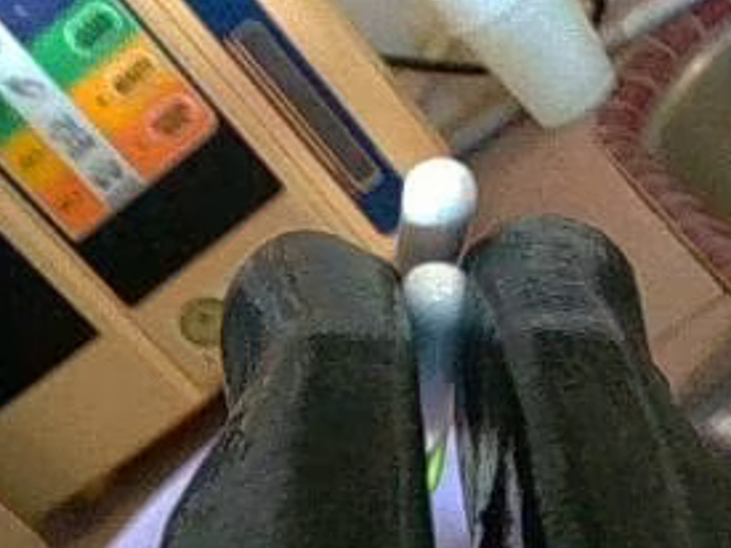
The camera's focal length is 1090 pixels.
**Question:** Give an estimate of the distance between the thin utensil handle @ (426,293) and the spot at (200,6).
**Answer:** The actual distance between the thin utensil handle @ (426,293) and the spot at (200,6) is close to 27 centimetres.

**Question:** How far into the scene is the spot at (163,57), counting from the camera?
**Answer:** The distance between the lens and the spot at (163,57) is 35 centimetres.

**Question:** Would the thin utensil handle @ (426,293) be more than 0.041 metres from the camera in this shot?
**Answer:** yep

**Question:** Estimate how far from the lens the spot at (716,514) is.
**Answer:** The z-distance from the camera to the spot at (716,514) is 7 centimetres.

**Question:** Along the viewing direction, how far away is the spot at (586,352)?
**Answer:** The spot at (586,352) appears at a camera distance of 8 centimetres.

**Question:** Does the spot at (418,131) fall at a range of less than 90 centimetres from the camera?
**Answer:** yep

